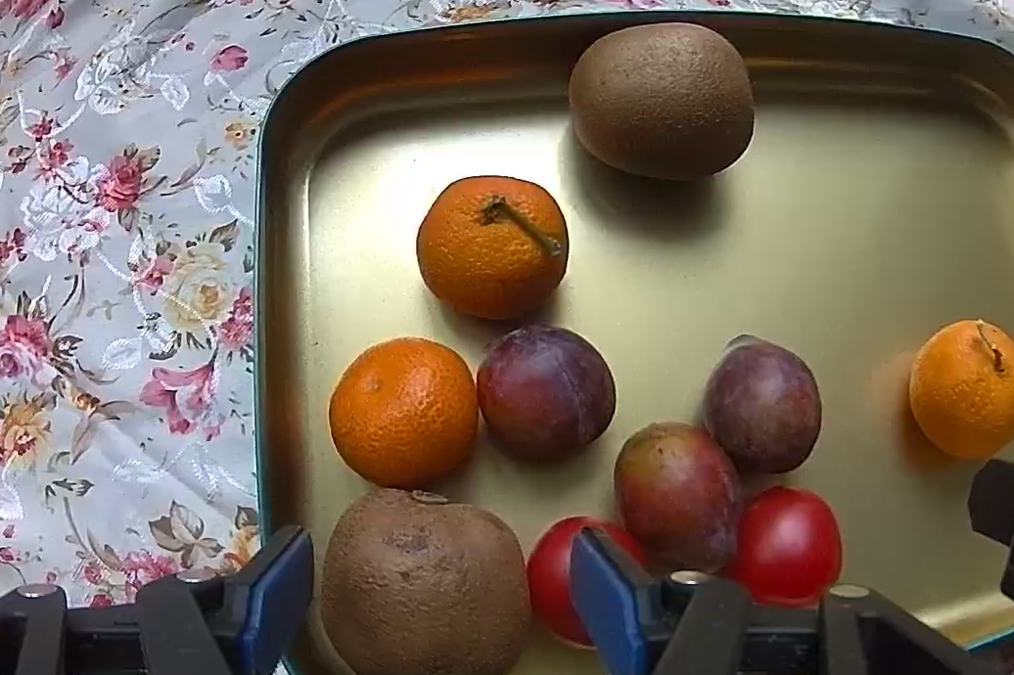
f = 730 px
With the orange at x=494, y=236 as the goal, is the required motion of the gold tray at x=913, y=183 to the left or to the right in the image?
Left.

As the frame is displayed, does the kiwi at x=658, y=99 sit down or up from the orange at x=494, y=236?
Up.

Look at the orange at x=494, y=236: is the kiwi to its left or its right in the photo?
Right.

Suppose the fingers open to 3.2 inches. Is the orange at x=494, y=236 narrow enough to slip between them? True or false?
True.

